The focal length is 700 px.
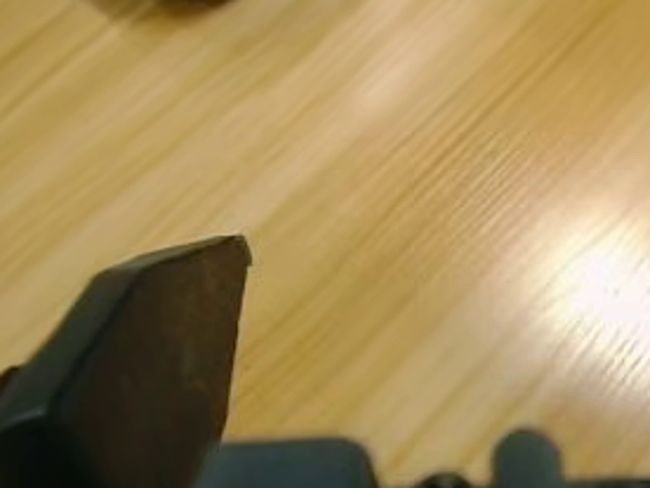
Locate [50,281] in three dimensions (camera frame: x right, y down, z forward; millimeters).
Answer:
(-95, 14, 283)

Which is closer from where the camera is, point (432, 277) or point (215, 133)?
point (432, 277)

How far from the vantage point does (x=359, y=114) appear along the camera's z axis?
29.2 cm

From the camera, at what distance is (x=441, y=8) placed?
303 millimetres

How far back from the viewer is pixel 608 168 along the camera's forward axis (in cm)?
27.9

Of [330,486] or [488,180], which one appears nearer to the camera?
[330,486]

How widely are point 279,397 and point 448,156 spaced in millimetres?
115

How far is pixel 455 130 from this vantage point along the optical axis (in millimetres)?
288

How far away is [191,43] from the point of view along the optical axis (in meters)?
0.304

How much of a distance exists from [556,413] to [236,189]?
15.0 centimetres

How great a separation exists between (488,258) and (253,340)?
9.5 centimetres

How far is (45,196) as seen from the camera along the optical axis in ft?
0.956

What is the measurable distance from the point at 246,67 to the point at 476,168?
0.327 feet

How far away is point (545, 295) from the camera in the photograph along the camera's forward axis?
0.267 m

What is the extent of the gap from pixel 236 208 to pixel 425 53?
0.329 ft

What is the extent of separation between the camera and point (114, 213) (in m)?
0.288

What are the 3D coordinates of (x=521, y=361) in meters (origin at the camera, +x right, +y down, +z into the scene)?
(0.074, 0.045, 0.261)

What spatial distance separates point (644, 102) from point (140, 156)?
0.206m

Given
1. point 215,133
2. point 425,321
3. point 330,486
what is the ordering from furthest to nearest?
point 215,133, point 425,321, point 330,486

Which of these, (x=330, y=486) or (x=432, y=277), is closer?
(x=330, y=486)

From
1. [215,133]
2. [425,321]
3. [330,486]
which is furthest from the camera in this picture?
[215,133]

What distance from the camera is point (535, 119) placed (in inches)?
11.29

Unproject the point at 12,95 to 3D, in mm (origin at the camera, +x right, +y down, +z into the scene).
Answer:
(-113, -54, 303)
